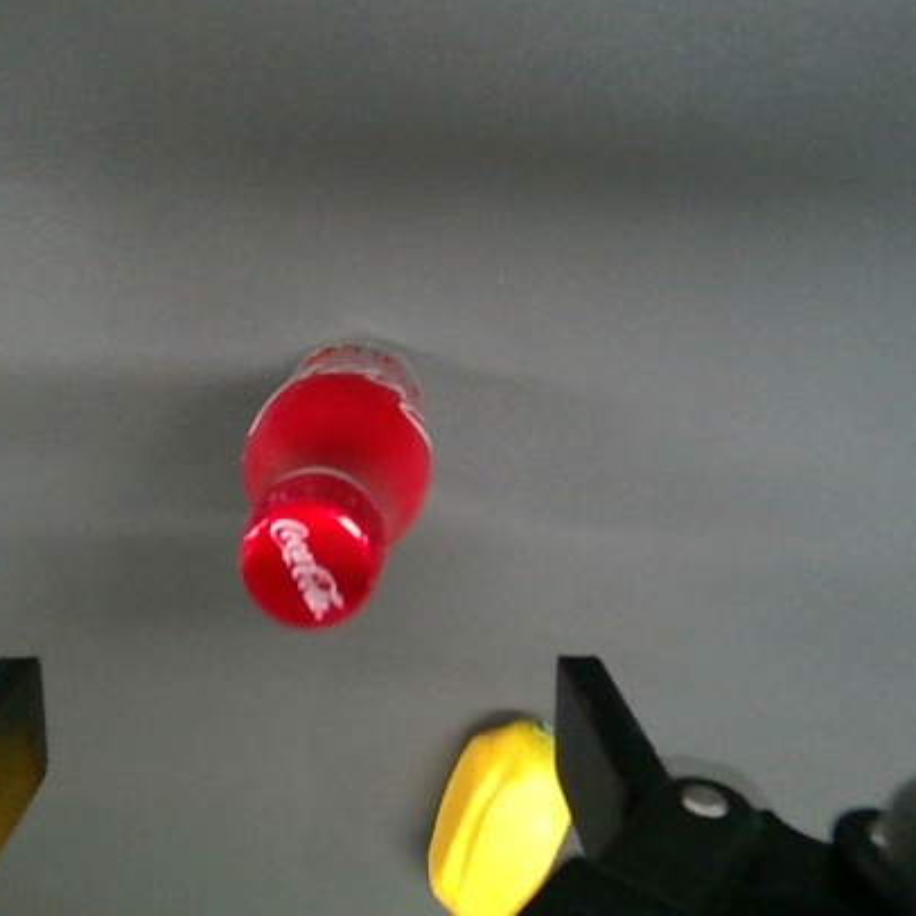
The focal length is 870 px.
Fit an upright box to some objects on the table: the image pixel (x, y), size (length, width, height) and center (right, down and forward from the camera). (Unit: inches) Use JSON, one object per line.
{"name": "red bottle", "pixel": [380, 542], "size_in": [1.8, 1.7, 7.3], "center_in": [-1.2, -0.4, 9.8]}

